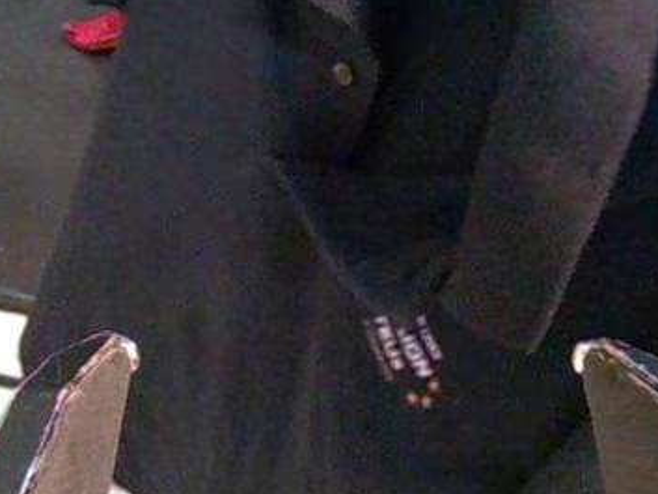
> I'm trying to figure out if the spot at pixel (4, 297) or the spot at pixel (634, 353) is closer to the camera. Which?
A: the spot at pixel (634, 353)
B: the spot at pixel (4, 297)
A
> Which one is deeper in the image, the spot at pixel (12, 429) or the spot at pixel (437, 370)?
A: the spot at pixel (12, 429)
B: the spot at pixel (437, 370)
B
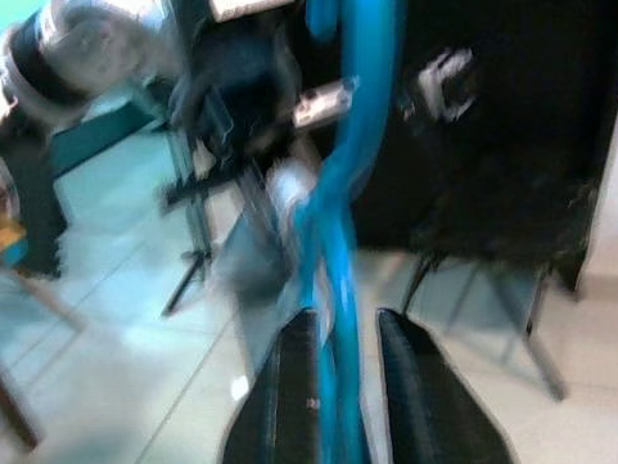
> I'm trying to figure out if the spot at pixel (85, 71) or the spot at pixel (391, 368) is closer to the camera. Which?
A: the spot at pixel (391, 368)
B: the spot at pixel (85, 71)
A
> Which one is deeper in the image, the spot at pixel (302, 312) or the spot at pixel (301, 419)?
A: the spot at pixel (301, 419)
B: the spot at pixel (302, 312)
B
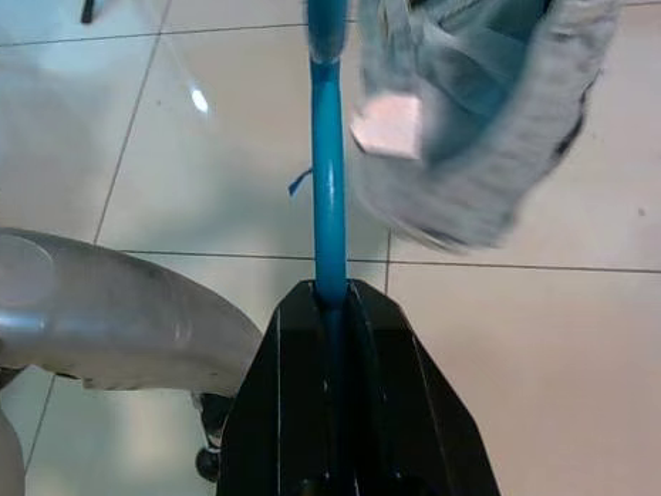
> I'm trying to figure out if the spot at pixel (303, 331) or the spot at pixel (172, 300) is closer to the camera. Which?
A: the spot at pixel (172, 300)
B: the spot at pixel (303, 331)
B
> Which one is deeper in the image, the spot at pixel (54, 257) or the spot at pixel (360, 311)?
A: the spot at pixel (360, 311)
B: the spot at pixel (54, 257)
B
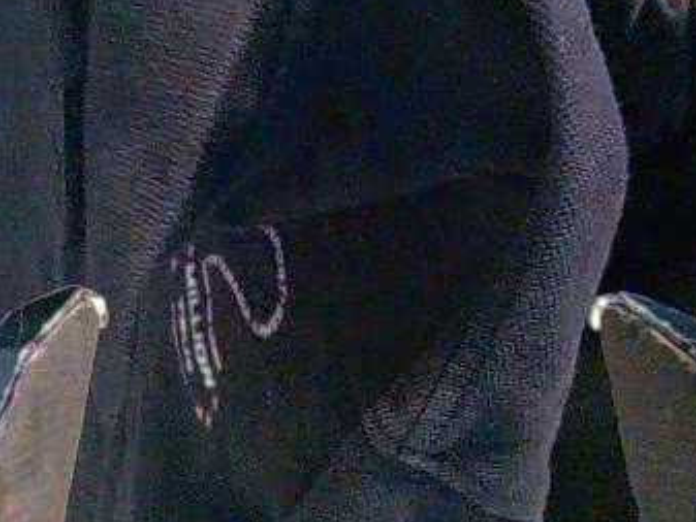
> I'm trying to figure out if the spot at pixel (604, 312) or the spot at pixel (682, 502) is closer to the camera. Which?
A: the spot at pixel (604, 312)
B: the spot at pixel (682, 502)
B
